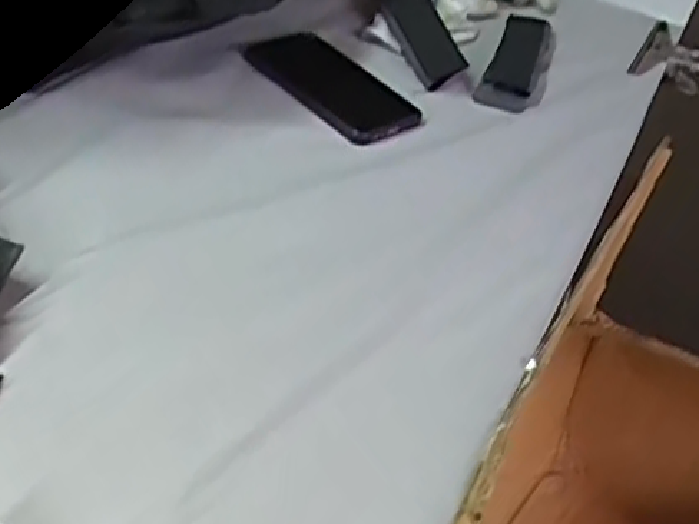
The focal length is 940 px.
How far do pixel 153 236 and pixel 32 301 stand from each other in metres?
0.106

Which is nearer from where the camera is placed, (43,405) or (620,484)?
(43,405)

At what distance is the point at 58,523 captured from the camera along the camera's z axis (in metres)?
0.471

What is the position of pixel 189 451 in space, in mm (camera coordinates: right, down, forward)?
(-89, 106, 528)

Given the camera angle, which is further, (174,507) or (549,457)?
(549,457)

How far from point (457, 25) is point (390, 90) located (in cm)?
15.1

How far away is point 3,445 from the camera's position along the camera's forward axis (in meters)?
0.506

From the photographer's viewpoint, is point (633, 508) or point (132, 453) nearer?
point (132, 453)

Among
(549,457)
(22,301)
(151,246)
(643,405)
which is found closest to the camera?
(22,301)

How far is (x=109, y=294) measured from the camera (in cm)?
62.5

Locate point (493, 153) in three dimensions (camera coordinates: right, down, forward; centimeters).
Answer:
(11.7, -8.8, 75.8)

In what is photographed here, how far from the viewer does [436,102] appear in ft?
2.641

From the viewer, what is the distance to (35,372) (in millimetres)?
545

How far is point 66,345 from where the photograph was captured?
572 mm

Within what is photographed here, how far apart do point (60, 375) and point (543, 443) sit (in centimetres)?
64.4

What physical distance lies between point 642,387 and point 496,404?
42.6 cm

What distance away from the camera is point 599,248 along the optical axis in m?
0.694

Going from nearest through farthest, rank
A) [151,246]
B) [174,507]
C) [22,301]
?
[174,507]
[22,301]
[151,246]

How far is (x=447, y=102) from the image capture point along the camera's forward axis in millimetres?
808

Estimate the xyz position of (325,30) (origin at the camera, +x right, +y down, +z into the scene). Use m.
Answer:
(-0.022, -0.221, 0.897)

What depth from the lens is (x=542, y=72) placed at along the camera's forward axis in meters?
0.868

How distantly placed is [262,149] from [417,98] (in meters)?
0.151

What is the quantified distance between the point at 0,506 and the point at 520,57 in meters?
0.605
